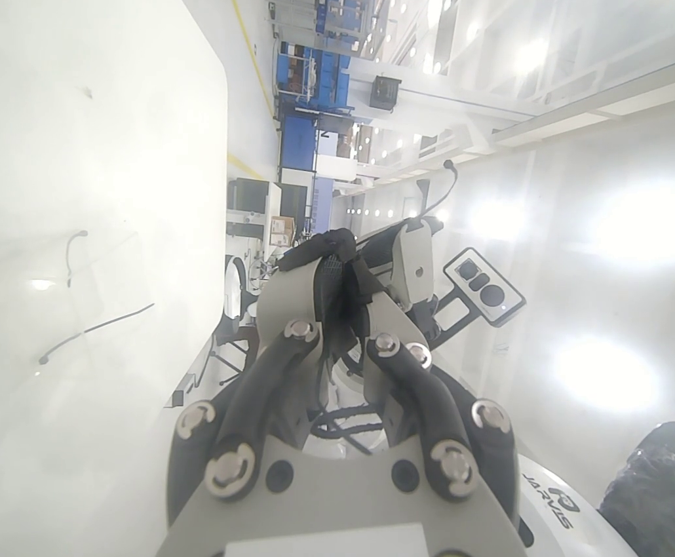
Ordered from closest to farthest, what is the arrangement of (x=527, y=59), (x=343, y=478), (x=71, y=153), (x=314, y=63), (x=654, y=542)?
(x=343, y=478)
(x=71, y=153)
(x=654, y=542)
(x=527, y=59)
(x=314, y=63)

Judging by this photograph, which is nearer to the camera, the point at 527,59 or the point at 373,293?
the point at 373,293

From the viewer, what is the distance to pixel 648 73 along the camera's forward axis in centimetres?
272.6

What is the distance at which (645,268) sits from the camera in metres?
2.97

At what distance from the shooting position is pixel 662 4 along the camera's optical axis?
2.57m

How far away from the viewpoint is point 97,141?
281mm

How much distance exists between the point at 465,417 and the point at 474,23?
679.1 centimetres

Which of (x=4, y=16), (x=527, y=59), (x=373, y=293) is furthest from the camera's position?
(x=527, y=59)

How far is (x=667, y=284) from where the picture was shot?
9.178ft

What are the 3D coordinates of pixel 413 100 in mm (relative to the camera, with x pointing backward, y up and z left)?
(-5075, 3218, -1394)

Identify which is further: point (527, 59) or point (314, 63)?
point (314, 63)

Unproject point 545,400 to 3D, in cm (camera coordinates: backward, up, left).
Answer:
(-396.6, -166.8, -288.3)

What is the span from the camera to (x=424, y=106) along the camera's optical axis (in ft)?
16.81

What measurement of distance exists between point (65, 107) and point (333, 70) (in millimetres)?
5848

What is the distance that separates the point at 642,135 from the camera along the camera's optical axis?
9.595 feet

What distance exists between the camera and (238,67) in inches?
115.75

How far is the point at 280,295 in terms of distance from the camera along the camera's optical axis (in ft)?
0.38

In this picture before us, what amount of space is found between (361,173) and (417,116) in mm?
1700

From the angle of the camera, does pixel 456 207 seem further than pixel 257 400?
Yes

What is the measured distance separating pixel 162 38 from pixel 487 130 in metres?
5.83

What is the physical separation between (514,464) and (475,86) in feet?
20.93

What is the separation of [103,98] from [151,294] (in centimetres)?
23.5

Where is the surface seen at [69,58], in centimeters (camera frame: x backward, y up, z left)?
(-23.8, 17.7, 21.3)
